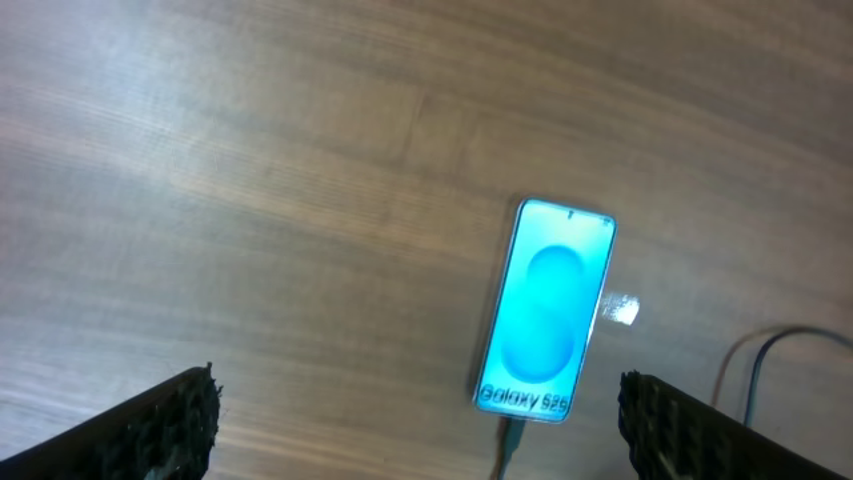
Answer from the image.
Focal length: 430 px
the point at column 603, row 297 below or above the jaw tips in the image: Above.
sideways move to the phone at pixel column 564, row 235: 0.091 metres to the right.
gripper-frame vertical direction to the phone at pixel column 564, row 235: Down.
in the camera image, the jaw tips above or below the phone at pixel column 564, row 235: Below.
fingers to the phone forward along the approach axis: 0.188 metres.
